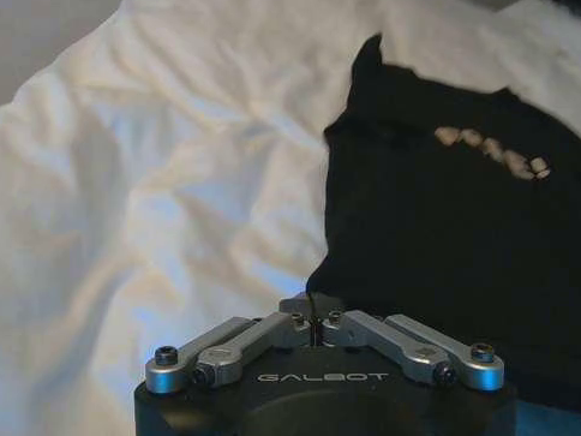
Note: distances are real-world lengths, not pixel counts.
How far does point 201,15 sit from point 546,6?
1.406m

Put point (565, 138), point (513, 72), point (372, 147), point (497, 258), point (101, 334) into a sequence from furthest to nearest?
point (513, 72) > point (565, 138) > point (372, 147) > point (497, 258) > point (101, 334)

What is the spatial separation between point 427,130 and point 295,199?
27.4 cm

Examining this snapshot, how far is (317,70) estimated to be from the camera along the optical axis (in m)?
0.717

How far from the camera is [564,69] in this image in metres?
1.213

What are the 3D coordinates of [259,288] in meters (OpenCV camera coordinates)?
(-0.025, 0.056, 0.381)

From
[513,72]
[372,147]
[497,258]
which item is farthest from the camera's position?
[513,72]

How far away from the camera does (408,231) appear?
46.6cm

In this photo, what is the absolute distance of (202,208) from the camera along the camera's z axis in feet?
1.405

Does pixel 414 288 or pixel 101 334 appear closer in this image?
pixel 101 334

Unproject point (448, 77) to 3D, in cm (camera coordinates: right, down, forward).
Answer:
(29.5, -26.3, 87.7)

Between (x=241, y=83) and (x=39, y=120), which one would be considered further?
(x=241, y=83)

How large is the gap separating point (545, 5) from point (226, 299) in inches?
70.01

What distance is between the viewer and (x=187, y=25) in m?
0.699

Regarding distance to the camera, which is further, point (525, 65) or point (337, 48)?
point (525, 65)

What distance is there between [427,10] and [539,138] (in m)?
0.645

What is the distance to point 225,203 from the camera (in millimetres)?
444

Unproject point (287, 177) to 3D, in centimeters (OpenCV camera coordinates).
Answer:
(-0.3, -4.3, 49.2)

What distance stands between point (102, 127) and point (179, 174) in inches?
3.76

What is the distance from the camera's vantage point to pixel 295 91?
64.0 cm

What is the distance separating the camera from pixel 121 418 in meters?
0.281

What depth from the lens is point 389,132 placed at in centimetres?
59.4

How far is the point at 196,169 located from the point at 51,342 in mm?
213
